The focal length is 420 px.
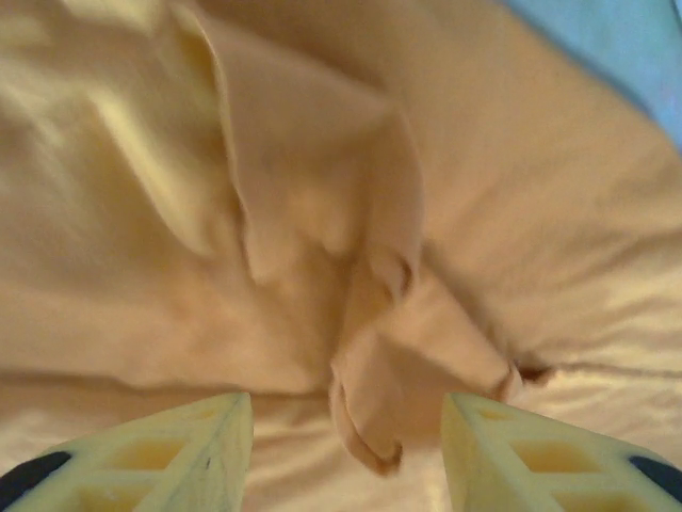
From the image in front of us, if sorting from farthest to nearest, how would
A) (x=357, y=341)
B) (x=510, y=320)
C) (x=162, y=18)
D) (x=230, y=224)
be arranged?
1. (x=510, y=320)
2. (x=357, y=341)
3. (x=230, y=224)
4. (x=162, y=18)

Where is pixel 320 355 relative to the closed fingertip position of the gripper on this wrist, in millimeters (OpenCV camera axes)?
(-9, 6, 56)

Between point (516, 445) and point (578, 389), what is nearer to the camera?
point (516, 445)

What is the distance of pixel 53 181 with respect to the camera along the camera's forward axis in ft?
0.330

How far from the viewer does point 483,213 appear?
0.157 meters

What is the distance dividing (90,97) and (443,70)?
98 mm

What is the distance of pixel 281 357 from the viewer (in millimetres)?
146

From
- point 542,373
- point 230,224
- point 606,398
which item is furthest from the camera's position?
point 606,398

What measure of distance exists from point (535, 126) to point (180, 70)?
0.121 m

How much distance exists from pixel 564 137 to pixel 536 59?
0.111ft

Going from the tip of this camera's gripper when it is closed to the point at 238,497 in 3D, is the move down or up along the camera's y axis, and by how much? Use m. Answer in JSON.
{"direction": "down", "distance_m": 0.019}

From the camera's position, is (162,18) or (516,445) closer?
(516,445)

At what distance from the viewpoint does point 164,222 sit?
0.114 m

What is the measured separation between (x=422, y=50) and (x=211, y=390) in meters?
0.127

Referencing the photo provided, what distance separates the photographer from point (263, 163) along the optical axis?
117mm

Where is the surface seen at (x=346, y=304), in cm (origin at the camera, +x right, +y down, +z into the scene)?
(0.2, 1.7, 14.6)

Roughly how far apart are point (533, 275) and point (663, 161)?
8.0 cm

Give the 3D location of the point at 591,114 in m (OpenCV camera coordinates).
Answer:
(0.097, -0.054, 0.160)

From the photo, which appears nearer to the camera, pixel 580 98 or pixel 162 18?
pixel 162 18

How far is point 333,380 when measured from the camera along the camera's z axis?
0.504ft

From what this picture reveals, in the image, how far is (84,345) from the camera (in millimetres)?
118

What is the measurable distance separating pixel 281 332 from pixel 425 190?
69mm

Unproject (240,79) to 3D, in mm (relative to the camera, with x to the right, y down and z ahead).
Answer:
(-25, -44, 105)

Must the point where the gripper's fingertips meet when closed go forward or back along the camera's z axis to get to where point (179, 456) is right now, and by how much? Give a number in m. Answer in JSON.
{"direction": "back", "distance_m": 0.031}

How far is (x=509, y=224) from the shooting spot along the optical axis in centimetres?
16.5

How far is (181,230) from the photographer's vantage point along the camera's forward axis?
117 mm

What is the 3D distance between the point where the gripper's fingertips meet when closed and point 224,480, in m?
0.032
